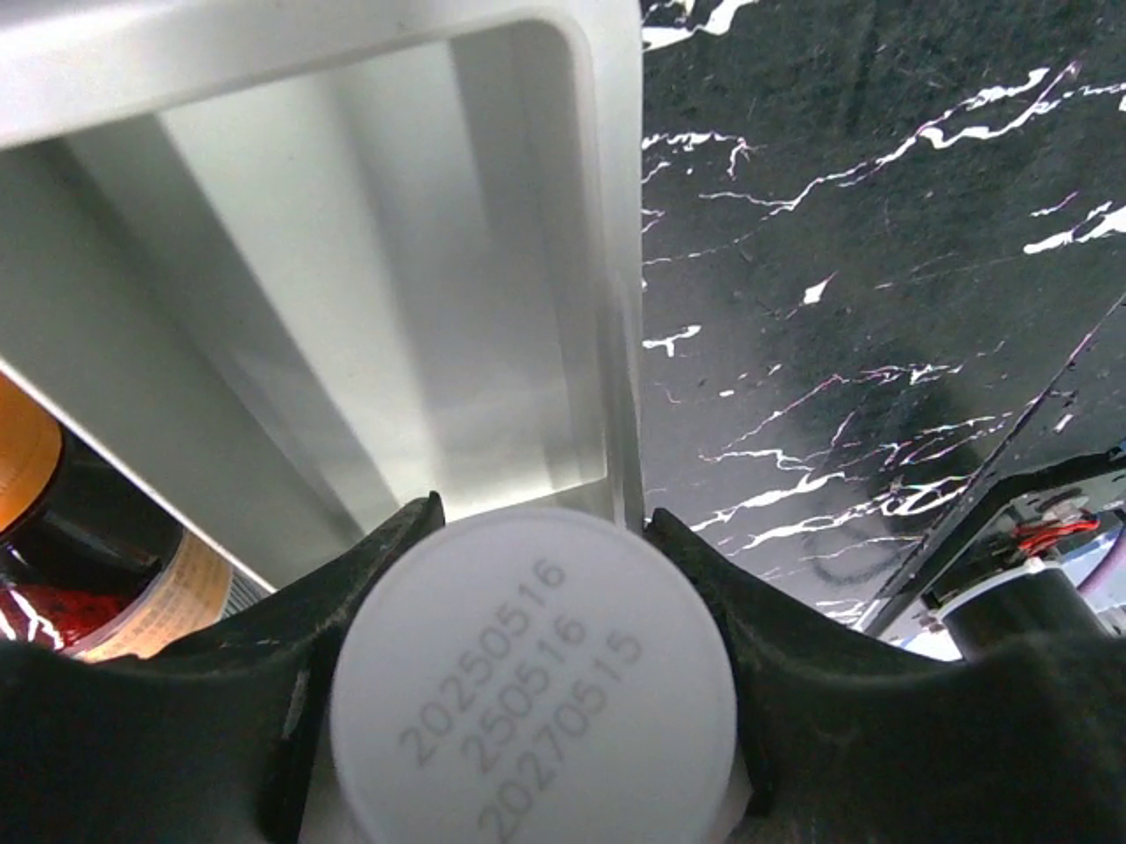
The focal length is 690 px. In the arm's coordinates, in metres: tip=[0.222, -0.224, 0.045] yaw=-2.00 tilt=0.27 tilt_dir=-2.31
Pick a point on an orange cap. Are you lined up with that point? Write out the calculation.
Orange cap: at (29, 429)
Spot straight below the gripper: (517, 426)
Offset right in the picture ≈ -0.076 m
Offset up in the picture ≈ 0.051 m
Picture right, in the arm's axes = (cos(yaw), sin(yaw)) = (cos(-2.00), sin(-2.00)) = (-0.416, -0.909)
Picture up, in the arm's axes = (-sin(yaw), cos(yaw)) = (0.909, -0.416)
Move = offset right × picture right + offset up × picture up = -0.076 × (-0.416, -0.909) + 0.051 × (0.909, -0.416) = (0.078, 0.048) m
Target = tip + move = (0.222, -0.224) + (0.078, 0.048) = (0.300, -0.176) m
Length of the move = √(0.078² + 0.048²) = 0.092 m
Lined up (within 0.02 m)? 0.092 ≥ 0.02, so no
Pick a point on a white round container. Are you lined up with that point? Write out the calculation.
White round container: at (533, 690)
Spot straight below the gripper: (517, 426)
Offset right in the picture ≈ -0.012 m (measured parallel to the ground, though from here the point appears right of the landing spot)
Offset up in the picture ≈ 0.060 m (measured parallel to the ground, though from here the point appears below the landing spot)
Picture right, in the arm's axes = (cos(yaw), sin(yaw)) = (cos(-2.00), sin(-2.00)) = (-0.416, -0.909)
Picture up, in the arm's axes = (-sin(yaw), cos(yaw)) = (0.909, -0.416)
Move = offset right × picture right + offset up × picture up = -0.012 × (-0.416, -0.909) + 0.060 × (0.909, -0.416) = (0.060, -0.014) m
Target = tip + move = (0.222, -0.224) + (0.060, -0.014) = (0.282, -0.238) m
Length of the move = √(0.060² + (-0.014)²) = 0.062 m
Lined up (within 0.02 m)? 0.062 ≥ 0.02, so no
